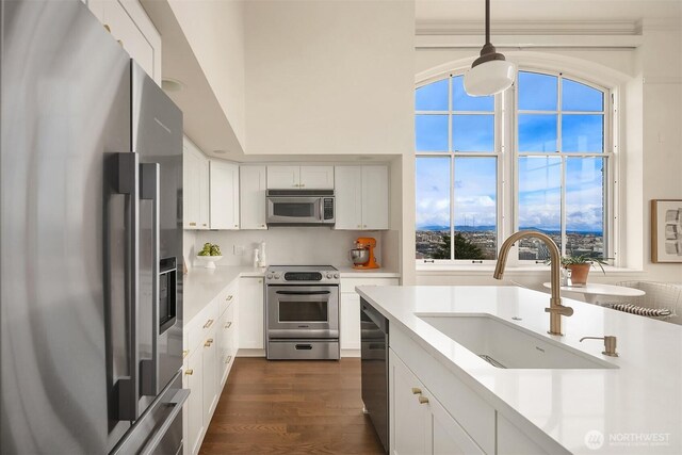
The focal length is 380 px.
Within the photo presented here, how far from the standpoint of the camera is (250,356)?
3.91 m

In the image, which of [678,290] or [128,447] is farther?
[678,290]

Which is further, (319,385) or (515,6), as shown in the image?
(515,6)

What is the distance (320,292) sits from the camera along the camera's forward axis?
3.80 metres

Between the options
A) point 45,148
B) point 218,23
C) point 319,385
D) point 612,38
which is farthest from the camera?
point 612,38

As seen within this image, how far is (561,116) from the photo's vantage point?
15.6 ft

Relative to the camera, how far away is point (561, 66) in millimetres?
4660

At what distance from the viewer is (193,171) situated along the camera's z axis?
341 cm

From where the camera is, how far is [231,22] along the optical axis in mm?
2953

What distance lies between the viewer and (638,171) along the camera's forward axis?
176 inches

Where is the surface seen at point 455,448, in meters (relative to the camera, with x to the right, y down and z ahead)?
(0.34, 0.65, 1.11)

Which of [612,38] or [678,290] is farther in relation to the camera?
[612,38]

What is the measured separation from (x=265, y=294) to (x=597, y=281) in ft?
12.4

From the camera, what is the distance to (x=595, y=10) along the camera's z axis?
169 inches

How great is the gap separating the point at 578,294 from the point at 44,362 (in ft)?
15.2

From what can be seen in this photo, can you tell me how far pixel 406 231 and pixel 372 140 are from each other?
984 millimetres

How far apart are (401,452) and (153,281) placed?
1.42 metres

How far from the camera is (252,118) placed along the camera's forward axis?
3762 millimetres

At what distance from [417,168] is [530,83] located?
180cm

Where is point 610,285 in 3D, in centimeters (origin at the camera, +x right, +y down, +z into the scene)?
(295, 63, 414)

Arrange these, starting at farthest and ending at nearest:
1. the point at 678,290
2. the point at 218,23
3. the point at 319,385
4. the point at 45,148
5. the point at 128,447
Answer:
1. the point at 678,290
2. the point at 319,385
3. the point at 218,23
4. the point at 128,447
5. the point at 45,148

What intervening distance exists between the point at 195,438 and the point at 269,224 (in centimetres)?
248

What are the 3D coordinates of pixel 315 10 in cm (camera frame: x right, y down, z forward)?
(-25, -218, 379)
